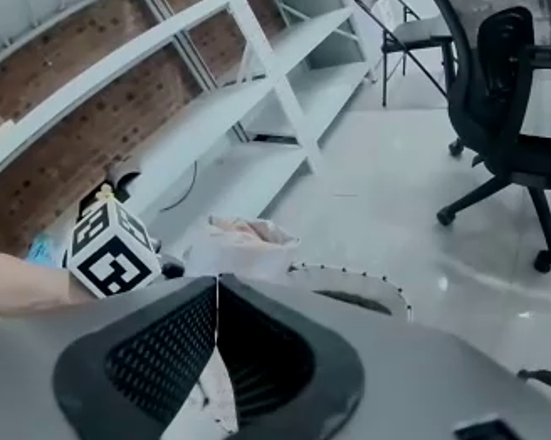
Depth order question: does the spot at x=299, y=177 come after the spot at x=447, y=167 going away from the camera? Yes or no?
Yes

Which is the more distant of the spot at x=333, y=188 and the spot at x=232, y=93? Answer in a sentence.
Of the spot at x=333, y=188 and the spot at x=232, y=93, the more distant from the viewpoint is the spot at x=333, y=188.

Give the depth of the spot at x=68, y=150 relative to the camera. Roughly is fine. Answer in a sentence.
Along the camera's viewing axis, the spot at x=68, y=150 is 973mm out.

Need depth of the spot at x=336, y=247 from the camera. Roughly is fine. Answer in a sentence.
From the lens, the spot at x=336, y=247 is about 1079mm away.

From where this photo was taken, how far away is the spot at x=278, y=88? Roughly is fine. Answer in a sentence.
From the look of it, the spot at x=278, y=88 is 1041mm from the camera.

